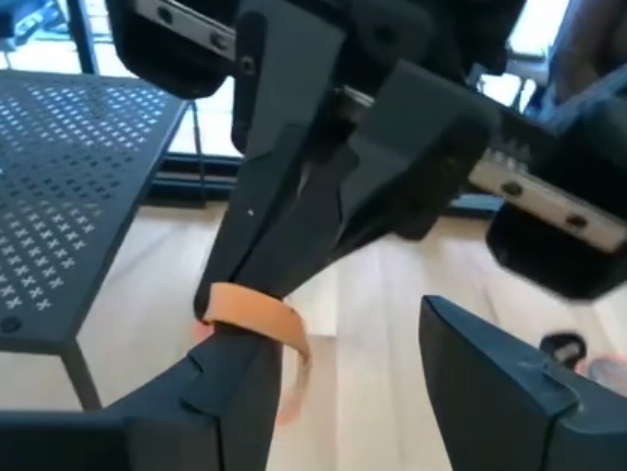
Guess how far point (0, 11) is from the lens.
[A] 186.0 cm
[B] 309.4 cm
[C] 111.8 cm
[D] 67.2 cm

A

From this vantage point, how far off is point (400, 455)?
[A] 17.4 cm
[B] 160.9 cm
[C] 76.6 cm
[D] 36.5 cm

D

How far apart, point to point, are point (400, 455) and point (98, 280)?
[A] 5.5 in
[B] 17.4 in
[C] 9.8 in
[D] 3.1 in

C

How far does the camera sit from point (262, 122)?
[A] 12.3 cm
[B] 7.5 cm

A

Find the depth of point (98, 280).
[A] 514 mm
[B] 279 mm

B

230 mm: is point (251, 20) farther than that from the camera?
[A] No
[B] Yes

A

